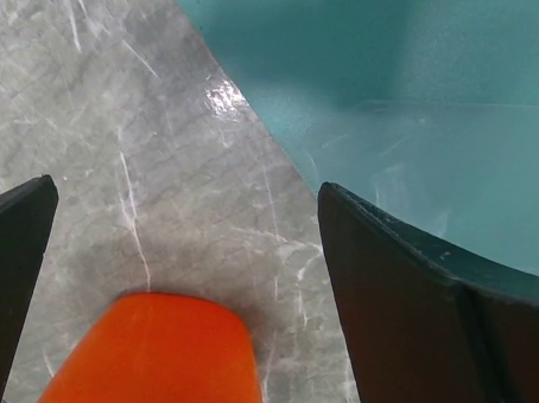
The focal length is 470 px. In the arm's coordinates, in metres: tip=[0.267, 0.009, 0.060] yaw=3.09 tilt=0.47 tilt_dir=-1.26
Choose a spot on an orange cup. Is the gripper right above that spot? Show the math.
Orange cup: pixel (165, 356)
Spot straight below the gripper: (212, 126)
Offset right in the image ~ -0.012 m
Offset up in the image ~ -0.095 m
Image right, in the arm's axes = (cos(yaw), sin(yaw)) = (cos(3.09), sin(3.09)) = (-0.999, 0.052)
Image up, in the arm's axes = (-sin(yaw), cos(yaw)) = (-0.052, -0.999)
Move = offset right * image right + offset up * image up = -0.012 * (-0.999, 0.052) + (-0.095) * (-0.052, -0.999) = (0.017, 0.094) m
New position = tip + move = (0.267, 0.009) + (0.017, 0.094) = (0.284, 0.103) m
Distance to move = sqrt(0.017**2 + 0.094**2) = 0.096 m
Lined up (within 0.02 m)? 0.096 >= 0.02, so no
